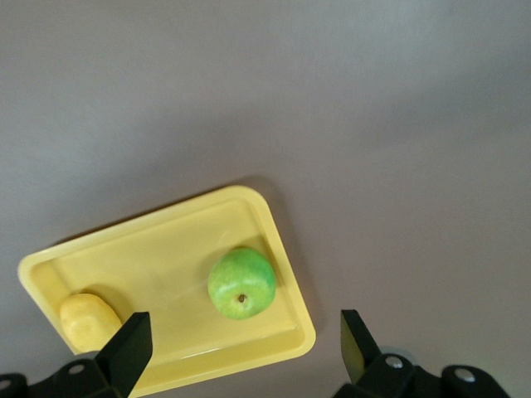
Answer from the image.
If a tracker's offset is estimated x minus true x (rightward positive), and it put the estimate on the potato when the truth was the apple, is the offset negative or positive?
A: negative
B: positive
A
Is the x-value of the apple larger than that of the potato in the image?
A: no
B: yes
B
